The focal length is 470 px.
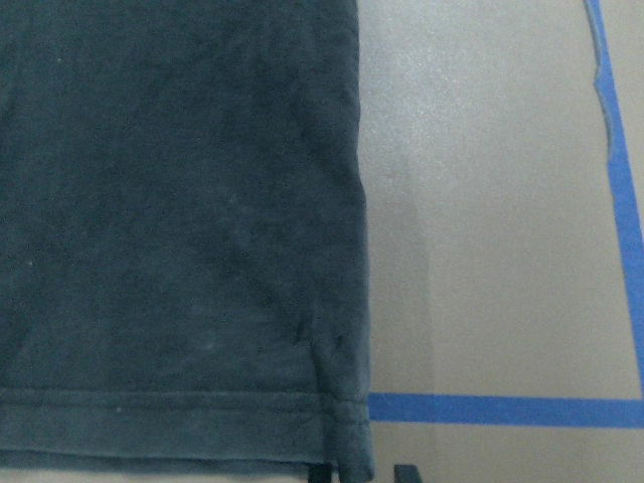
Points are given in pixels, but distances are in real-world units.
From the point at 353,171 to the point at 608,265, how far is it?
108 millimetres

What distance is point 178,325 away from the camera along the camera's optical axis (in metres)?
0.177

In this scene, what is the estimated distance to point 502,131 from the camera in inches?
8.06

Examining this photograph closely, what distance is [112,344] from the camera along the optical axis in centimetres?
17.6

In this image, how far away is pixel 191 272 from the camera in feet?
0.604

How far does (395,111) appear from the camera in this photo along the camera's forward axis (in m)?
0.209

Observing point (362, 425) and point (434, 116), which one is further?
point (434, 116)

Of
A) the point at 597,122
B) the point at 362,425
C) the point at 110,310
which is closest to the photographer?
the point at 362,425

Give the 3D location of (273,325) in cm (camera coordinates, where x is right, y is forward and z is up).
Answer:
(-1.9, 17.6, -3.2)

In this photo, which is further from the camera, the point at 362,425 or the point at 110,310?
the point at 110,310

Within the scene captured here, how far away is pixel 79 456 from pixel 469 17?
24.9cm

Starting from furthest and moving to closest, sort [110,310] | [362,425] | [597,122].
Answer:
[597,122], [110,310], [362,425]

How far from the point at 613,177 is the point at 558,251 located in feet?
0.141

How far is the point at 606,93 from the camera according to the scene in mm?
210

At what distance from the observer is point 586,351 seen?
17.5cm

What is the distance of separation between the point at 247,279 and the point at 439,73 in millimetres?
128

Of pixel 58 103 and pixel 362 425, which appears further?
pixel 58 103

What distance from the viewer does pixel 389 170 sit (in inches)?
7.87

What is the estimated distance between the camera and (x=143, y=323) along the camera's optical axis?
0.178 m

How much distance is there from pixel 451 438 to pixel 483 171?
4.24 inches

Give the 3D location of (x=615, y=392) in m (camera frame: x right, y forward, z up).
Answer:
(0.108, 0.171, -0.056)

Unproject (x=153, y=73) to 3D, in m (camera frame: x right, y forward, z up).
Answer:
(-0.078, 0.213, 0.076)
